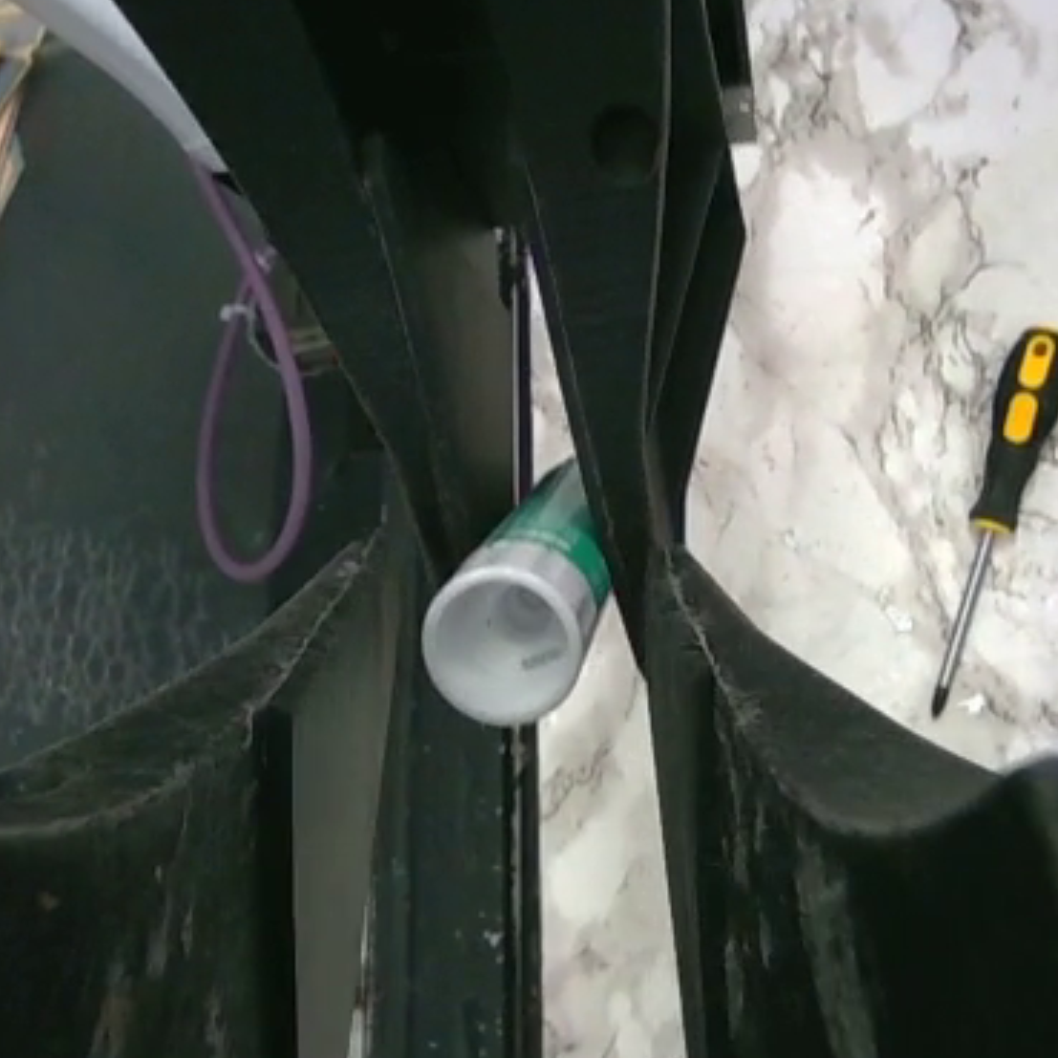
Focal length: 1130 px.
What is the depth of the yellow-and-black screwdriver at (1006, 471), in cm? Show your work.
Physical size ≈ 15.6 cm
Endpoints: (937, 716), (1048, 327)
Size in the image = √((1048 - 937)² + (716 - 327)²) = 405 px
Depth = focal length · physical size / size in the image = 1130 · 15.6 / 405 = 43.5 cm
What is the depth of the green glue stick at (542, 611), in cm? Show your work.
Physical size ≈ 1.7 cm
Endpoints: (479, 550), (584, 652)
Size in the image = √((584 - 479)² + (652 - 550)²) = 146 px
Depth = focal length · physical size / size in the image = 1130 · 1.7 / 146 = 13.2 cm
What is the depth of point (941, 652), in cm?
43.0
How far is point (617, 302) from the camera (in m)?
0.140
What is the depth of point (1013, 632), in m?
0.423
